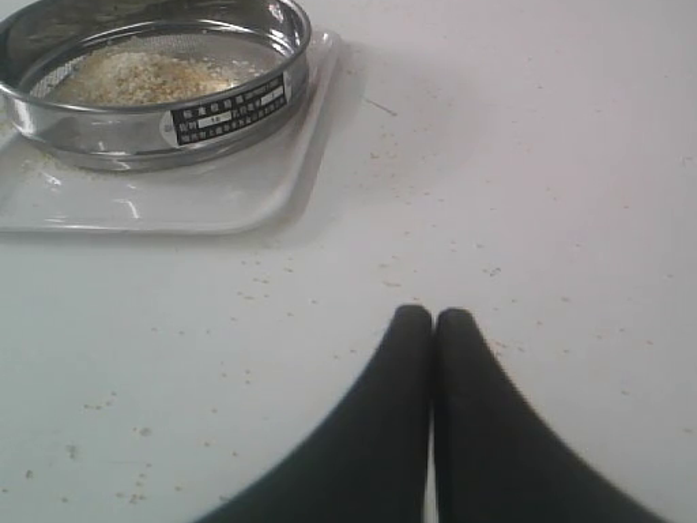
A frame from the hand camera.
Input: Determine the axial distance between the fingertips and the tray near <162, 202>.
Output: 27.5 cm
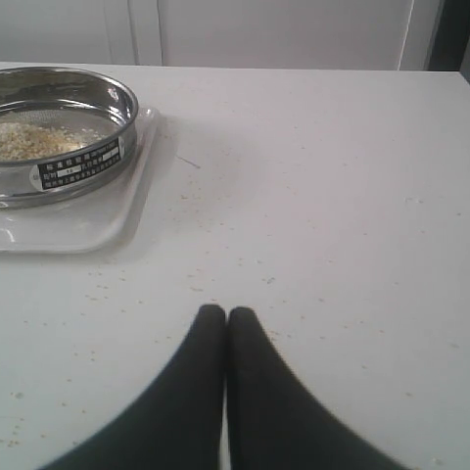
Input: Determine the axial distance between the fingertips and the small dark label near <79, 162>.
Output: 30.4 cm
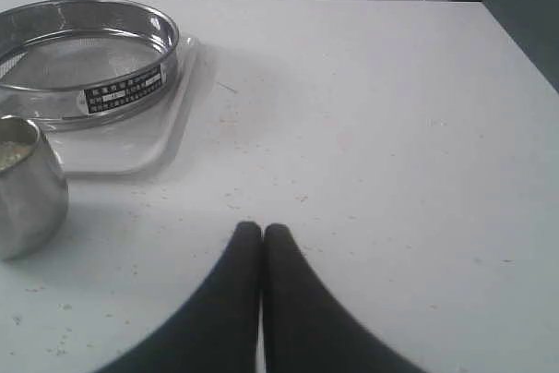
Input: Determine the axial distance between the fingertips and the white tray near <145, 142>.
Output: 28.6 cm
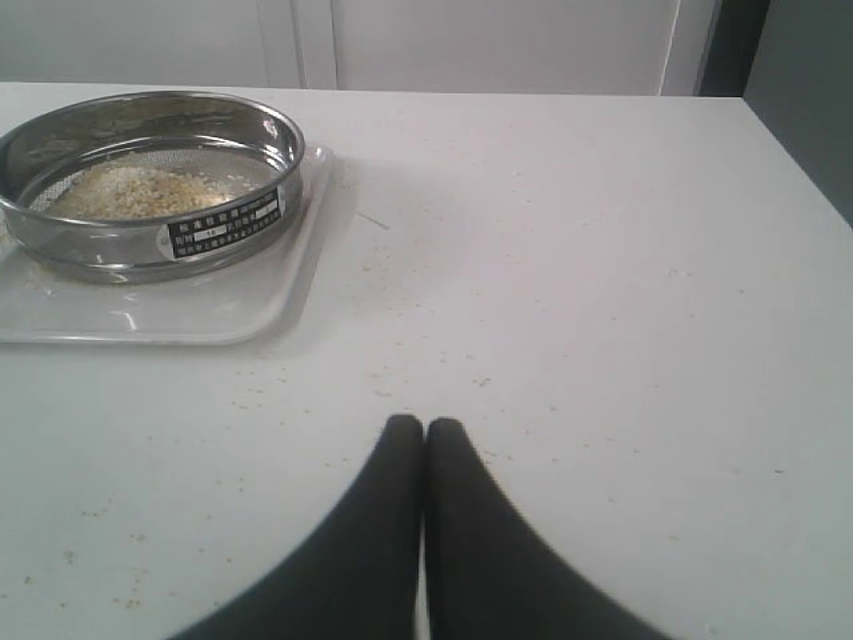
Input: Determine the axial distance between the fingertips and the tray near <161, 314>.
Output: 27.5 cm
